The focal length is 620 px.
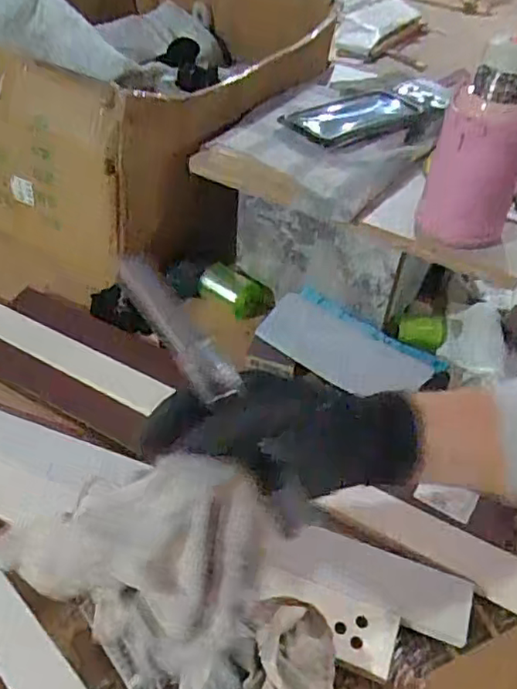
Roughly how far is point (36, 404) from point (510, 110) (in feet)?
2.00

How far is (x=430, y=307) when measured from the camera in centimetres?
90.3

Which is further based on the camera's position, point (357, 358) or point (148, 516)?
point (357, 358)

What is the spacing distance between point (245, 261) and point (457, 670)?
21.86 inches

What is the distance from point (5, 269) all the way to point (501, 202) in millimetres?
751

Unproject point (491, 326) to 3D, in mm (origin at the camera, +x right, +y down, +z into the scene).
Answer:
(325, -25, 879)

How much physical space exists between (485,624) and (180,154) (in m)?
0.64

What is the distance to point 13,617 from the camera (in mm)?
543

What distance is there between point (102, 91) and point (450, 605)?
2.229ft

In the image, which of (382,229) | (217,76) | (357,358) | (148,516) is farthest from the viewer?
(217,76)

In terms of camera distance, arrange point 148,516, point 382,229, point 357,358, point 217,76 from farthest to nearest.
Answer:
point 217,76 > point 357,358 > point 382,229 > point 148,516

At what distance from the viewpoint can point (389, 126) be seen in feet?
2.65

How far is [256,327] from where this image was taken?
84.9 cm

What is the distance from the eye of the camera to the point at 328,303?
2.759ft

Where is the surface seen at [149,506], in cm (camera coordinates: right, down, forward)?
(-6.5, 9.7, 36.3)

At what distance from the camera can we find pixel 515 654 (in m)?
0.58

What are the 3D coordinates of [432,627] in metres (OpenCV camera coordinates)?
(0.163, 0.267, 0.583)

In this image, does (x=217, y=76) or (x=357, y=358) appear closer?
(x=357, y=358)

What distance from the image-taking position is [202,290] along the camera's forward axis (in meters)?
0.90

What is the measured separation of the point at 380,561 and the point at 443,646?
0.09 meters

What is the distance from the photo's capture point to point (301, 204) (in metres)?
0.74

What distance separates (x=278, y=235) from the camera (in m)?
0.83

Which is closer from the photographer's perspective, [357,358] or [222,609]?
[222,609]
